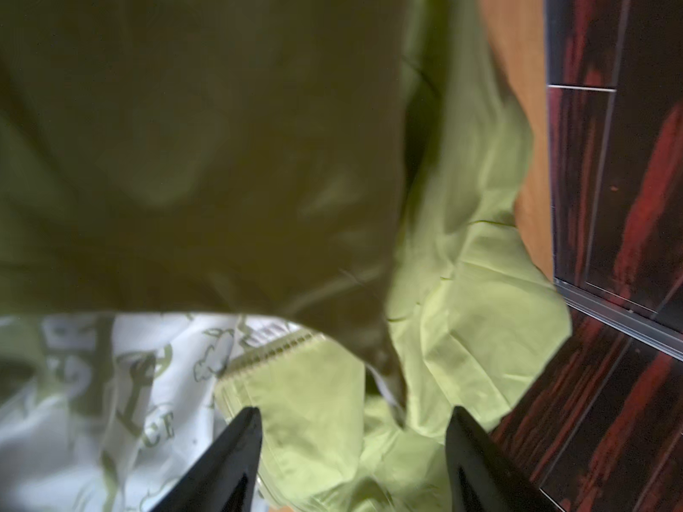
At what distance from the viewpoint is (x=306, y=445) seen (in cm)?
18.2

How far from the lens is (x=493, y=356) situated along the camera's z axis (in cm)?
24.3

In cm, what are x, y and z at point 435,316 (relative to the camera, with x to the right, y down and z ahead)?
(7.4, 4.5, 22.2)

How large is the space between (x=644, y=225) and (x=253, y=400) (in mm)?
482

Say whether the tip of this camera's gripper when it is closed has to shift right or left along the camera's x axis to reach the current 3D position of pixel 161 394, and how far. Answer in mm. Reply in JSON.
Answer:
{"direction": "left", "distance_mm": 87}

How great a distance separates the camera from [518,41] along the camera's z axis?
0.682ft

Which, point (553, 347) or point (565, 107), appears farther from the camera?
point (565, 107)

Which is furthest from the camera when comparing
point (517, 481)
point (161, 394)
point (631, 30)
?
point (631, 30)

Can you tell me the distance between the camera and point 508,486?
0.07 meters

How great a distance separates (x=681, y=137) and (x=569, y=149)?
0.10 metres

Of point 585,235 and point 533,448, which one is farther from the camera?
point 533,448

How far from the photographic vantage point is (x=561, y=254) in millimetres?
534

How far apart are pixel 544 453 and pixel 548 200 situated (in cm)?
49.1

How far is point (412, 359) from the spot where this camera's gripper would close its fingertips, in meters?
0.12

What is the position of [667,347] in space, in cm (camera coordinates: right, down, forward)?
(60.6, 15.9, 50.9)

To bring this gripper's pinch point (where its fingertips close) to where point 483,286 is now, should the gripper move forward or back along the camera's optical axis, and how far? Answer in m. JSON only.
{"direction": "forward", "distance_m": 0.146}

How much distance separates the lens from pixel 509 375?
9.66 inches

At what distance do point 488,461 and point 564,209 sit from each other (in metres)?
0.48

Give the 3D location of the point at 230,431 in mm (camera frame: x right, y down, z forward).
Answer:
(-29, 43, 76)

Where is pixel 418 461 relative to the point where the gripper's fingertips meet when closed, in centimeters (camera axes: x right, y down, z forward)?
(7.8, 14.6, 19.7)

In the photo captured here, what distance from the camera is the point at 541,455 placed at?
0.56m

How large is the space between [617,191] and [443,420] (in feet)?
1.09

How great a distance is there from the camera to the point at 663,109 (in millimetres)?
238

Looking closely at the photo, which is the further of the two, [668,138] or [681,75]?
[668,138]

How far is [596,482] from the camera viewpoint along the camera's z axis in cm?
49.8

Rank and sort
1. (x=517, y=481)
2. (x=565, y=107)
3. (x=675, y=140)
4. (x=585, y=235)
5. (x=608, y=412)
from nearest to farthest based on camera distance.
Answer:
(x=517, y=481), (x=675, y=140), (x=565, y=107), (x=585, y=235), (x=608, y=412)

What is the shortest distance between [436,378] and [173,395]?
0.20 metres
